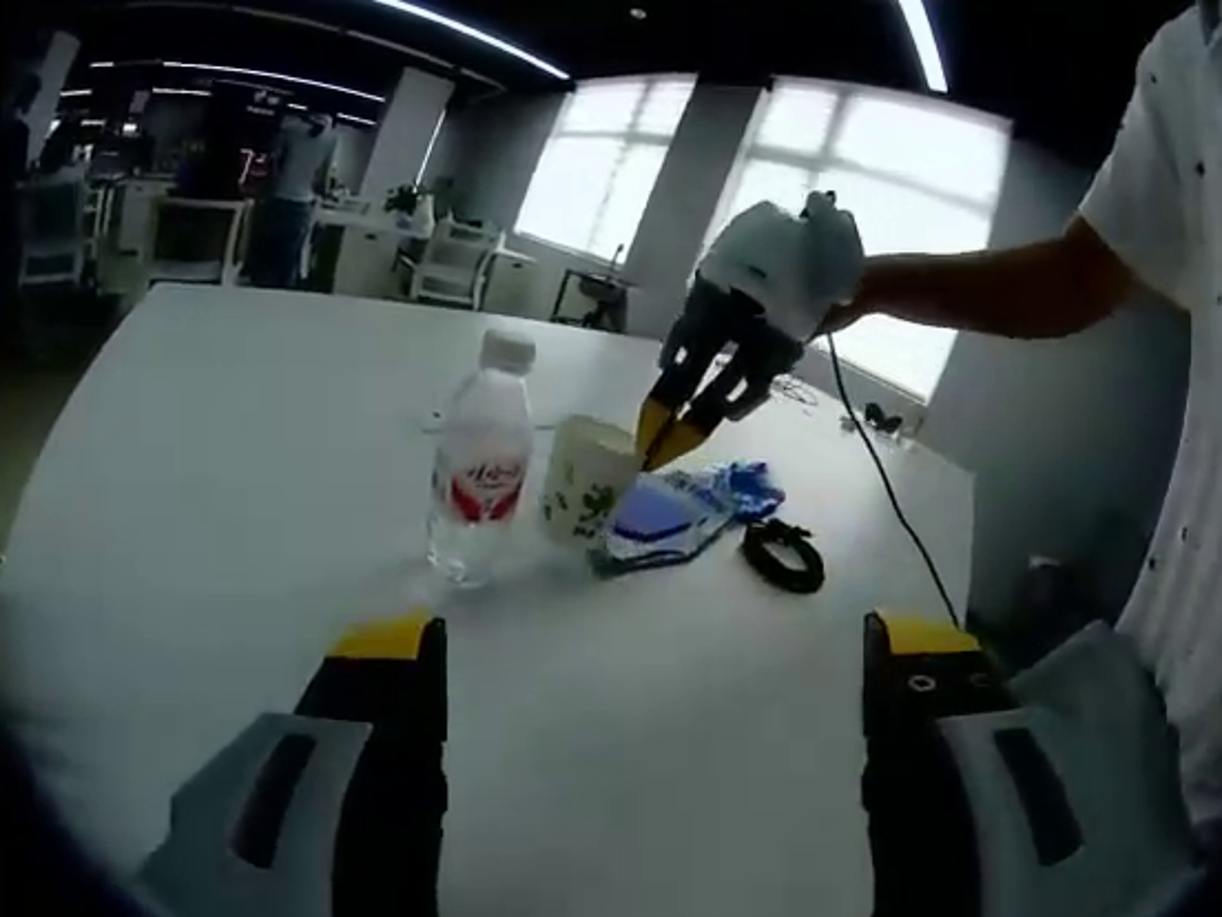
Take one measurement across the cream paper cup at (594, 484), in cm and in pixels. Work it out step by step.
True span ~ 5.6 cm
Edge pixels: (545, 475), (625, 491)
Span in the image = sqrt((625 - 545)**2 + (491 - 475)**2) = 82 px
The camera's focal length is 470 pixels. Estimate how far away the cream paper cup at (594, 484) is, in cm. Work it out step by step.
Depth = focal length * true span / span in the image = 470 * 5.6 / 82 = 32.1 cm
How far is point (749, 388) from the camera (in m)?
0.29
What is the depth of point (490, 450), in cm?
25.4
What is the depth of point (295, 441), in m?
0.34
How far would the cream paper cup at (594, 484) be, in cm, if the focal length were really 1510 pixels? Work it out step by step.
Depth = focal length * true span / span in the image = 1510 * 5.6 / 82 = 103.1 cm
